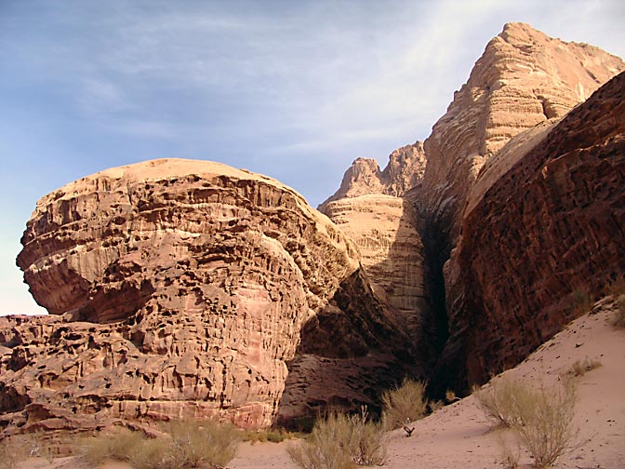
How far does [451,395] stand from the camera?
17953 mm

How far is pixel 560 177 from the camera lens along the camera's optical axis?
20125 mm

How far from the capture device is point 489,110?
43781mm

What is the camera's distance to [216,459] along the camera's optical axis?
1276 cm

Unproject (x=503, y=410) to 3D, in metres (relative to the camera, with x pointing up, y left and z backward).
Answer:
(-3.36, -3.65, -10.84)

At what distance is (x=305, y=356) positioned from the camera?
80.9ft

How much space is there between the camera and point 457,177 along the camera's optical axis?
4534 centimetres

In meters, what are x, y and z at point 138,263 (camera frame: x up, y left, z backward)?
(-1.11, 6.63, -21.59)

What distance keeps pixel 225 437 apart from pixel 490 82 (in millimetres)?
42220

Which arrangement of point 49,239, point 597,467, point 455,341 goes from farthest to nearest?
point 455,341, point 49,239, point 597,467

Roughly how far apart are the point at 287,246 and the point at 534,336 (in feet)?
34.8

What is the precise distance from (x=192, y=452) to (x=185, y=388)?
5859 mm

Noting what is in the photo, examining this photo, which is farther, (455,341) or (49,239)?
(455,341)

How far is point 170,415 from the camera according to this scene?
57.3 feet

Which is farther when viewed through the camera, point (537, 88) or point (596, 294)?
point (537, 88)

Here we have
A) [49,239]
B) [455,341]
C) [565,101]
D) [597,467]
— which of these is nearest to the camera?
[597,467]

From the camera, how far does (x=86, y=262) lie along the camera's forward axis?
75.8 feet

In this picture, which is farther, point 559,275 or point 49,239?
point 49,239

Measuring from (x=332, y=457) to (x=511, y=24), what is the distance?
52.9 m

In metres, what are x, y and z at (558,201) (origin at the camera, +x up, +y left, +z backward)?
(1.18, -8.78, -20.28)

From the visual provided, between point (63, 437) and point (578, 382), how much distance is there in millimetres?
14069

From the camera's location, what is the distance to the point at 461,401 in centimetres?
1550

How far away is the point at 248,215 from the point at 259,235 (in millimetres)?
1369
